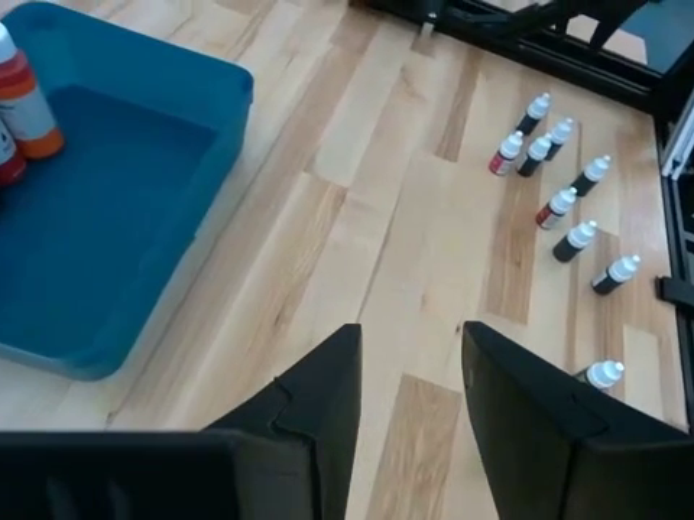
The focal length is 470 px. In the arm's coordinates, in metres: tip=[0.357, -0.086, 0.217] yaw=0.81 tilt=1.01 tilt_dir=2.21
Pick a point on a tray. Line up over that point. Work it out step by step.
Tray: pixel (81, 244)
Going straight down, the gripper lands at: (296, 507)
Offset right in the picture ≈ -0.171 m
Offset up in the picture ≈ 0.162 m
Picture right, in the arm's axes = (cos(yaw), sin(yaw)) = (cos(0.81), sin(0.81)) = (0.689, 0.724)
Picture up, in the arm's axes = (-sin(yaw), cos(yaw)) = (-0.724, 0.689)
Move = offset right × picture right + offset up × picture up = -0.171 × (0.689, 0.724) + 0.162 × (-0.724, 0.689) = (-0.235, -0.012) m
Target = tip + move = (0.357, -0.086) + (-0.235, -0.012) = (0.122, -0.098) m
Length of the move = √((-0.235)² + (-0.012)²) = 0.235 m
Lined up before moving (within 0.02 m)? 0.235 ≥ 0.02, so no
